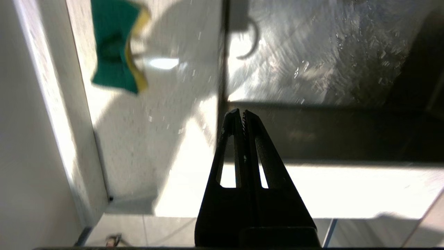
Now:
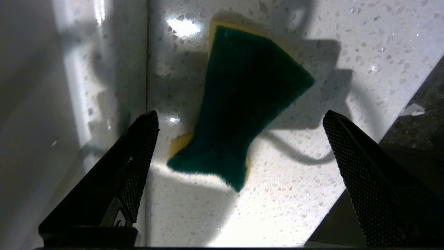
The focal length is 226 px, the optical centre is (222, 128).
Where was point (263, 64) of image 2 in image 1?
[124, 23]
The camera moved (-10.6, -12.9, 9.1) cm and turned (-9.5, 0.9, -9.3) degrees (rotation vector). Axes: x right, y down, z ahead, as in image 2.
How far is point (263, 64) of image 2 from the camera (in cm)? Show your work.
In image 1: (124, 23)
Lens distortion: small
With the camera's turn undone = (124, 23) rotated by (9.5, -0.9, 9.3) degrees = (133, -45)
Shift in x = 133 − 263 = -130 px
Pixels from centre = 133 − 222 = -89 px
Depth = (focal length × move right − pixels from centre × move ahead) / shift = (226 × (-10.6) − (-89) × 9.1) / (-130) = (-2395.6 − (-809.9)) / (-130) = -1585.7 / (-130) = 12.2 cm
